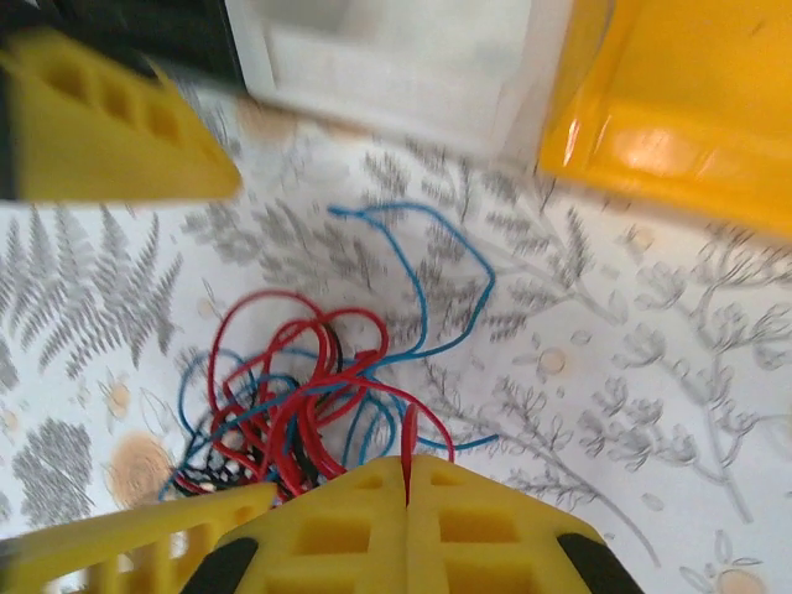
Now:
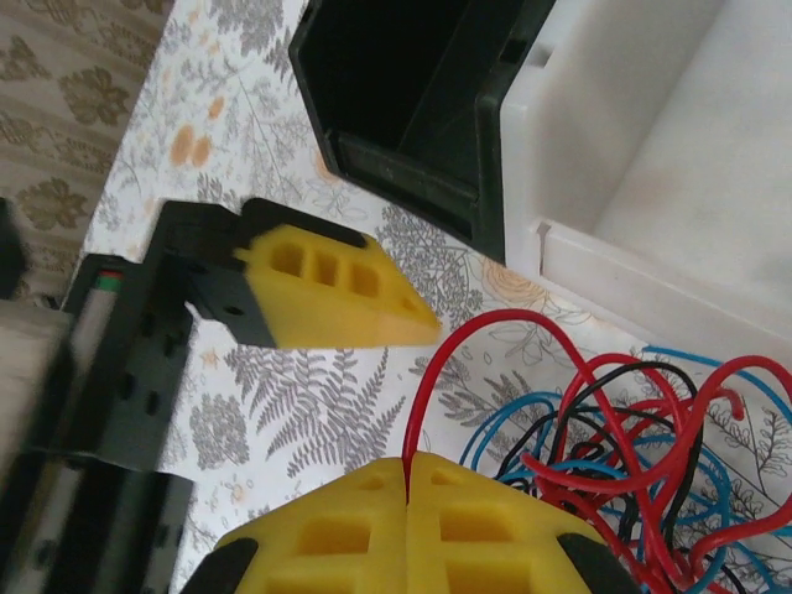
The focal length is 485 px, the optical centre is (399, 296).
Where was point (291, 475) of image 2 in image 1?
[73, 377]
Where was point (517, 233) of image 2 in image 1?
[247, 43]
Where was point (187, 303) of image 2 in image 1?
out of view
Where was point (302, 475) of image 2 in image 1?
[87, 373]
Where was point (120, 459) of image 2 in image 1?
out of view
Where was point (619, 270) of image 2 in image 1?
[331, 57]
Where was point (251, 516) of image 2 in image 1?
[32, 437]
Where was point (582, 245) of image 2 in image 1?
[300, 42]
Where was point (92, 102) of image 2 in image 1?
out of view
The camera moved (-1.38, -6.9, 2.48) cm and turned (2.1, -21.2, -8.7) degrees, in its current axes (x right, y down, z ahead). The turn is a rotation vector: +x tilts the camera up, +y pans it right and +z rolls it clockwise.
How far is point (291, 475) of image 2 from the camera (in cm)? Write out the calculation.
Same point in image 1: (73, 377)
Lens distortion: small
Without the rotation = (73, 377) rotated by (-2.1, 21.2, 8.7) degrees = (280, 351)
Parallax in y = 351 − 475 = -124 px
Pixels from centre = 351 − 296 = 55 px
Depth = (focal length × move down − pixels from centre × move ahead) / parallax = (485 × (-6.9) − 55 × 2.48) / (-124) = (-3346.5 − 136.4) / (-124) = -3482.9 / (-124) = 28.1 cm
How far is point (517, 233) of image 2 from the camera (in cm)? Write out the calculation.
Same point in image 1: (247, 43)
Lens distortion: small
Without the rotation = (247, 43) rotated by (-2.1, 21.2, 8.7) degrees = (468, 67)
Parallax in y = 67 − 233 = -166 px
Pixels from centre = 67 − 296 = -229 px
Depth = (focal length × move down − pixels from centre × move ahead) / parallax = (485 × (-6.9) − (-229) × 2.48) / (-166) = (-3346.5 − (-567.92)) / (-166) = -2778.58 / (-166) = 16.7 cm
